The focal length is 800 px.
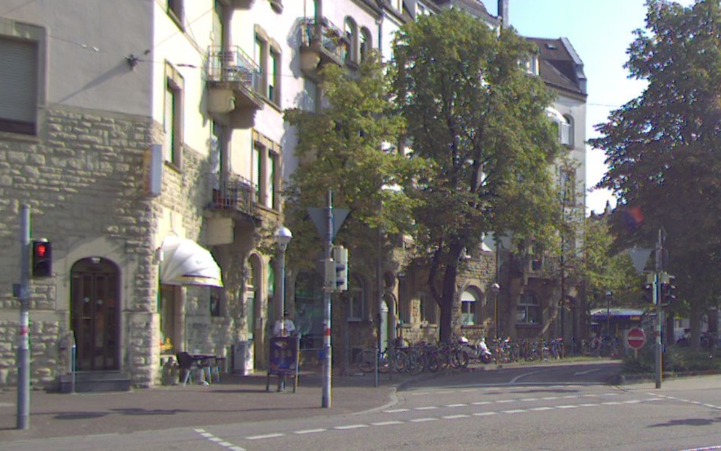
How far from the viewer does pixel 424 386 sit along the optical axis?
65.3ft

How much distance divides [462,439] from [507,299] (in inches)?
1409

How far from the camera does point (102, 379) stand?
18.3 metres

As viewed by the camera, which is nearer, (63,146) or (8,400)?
(8,400)

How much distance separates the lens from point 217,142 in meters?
25.5

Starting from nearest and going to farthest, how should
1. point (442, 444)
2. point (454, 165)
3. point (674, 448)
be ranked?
point (674, 448), point (442, 444), point (454, 165)

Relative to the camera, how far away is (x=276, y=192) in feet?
97.5

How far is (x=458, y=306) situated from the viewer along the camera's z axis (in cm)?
4633

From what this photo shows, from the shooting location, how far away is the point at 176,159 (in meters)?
22.0

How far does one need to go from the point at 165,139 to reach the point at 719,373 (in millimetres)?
16863

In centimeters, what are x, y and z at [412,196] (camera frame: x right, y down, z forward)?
(174, -88, 2626)

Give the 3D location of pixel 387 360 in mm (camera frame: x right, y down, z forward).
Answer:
(927, 4326, 27061)

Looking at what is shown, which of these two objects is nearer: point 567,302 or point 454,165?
point 454,165

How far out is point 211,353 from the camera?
24.3 metres

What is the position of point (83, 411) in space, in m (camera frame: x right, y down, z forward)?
(-4.52, 3.02, 14.38)

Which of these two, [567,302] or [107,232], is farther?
[567,302]

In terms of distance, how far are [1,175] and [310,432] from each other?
1018cm

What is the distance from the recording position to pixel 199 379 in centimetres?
2028

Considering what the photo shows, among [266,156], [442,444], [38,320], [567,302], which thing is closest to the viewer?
[442,444]

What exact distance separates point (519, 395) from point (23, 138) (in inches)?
455

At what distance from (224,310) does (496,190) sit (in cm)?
1347

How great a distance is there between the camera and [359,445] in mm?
9948

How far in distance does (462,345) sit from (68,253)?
807 inches
